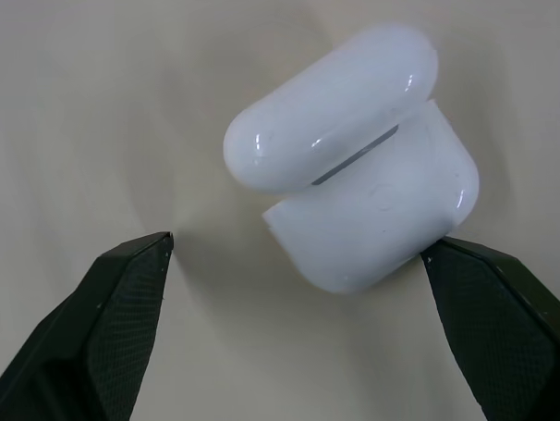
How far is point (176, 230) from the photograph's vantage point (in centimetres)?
10.2

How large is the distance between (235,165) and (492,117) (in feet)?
0.224

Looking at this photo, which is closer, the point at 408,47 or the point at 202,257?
the point at 408,47

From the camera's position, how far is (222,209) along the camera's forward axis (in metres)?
0.100

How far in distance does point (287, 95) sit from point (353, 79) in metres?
0.013

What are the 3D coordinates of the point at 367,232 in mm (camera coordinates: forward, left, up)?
(82, -20, -5)

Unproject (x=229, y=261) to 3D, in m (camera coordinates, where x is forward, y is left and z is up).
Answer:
(0.100, 0.014, -0.014)

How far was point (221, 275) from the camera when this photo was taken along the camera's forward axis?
0.330ft

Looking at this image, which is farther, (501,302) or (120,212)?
(120,212)

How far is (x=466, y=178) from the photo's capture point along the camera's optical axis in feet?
0.271

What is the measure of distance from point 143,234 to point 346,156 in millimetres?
60

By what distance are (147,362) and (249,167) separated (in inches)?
1.98

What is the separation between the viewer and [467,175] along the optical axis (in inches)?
3.25

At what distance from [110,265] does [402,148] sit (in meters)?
0.065

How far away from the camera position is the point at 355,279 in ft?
0.280

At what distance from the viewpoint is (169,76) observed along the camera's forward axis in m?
0.097

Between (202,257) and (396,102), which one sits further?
(202,257)

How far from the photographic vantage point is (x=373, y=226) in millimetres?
82

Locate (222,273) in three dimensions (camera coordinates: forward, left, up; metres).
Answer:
(0.100, 0.016, -0.017)

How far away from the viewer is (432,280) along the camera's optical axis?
0.299 feet

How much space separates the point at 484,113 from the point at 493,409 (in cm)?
6.9
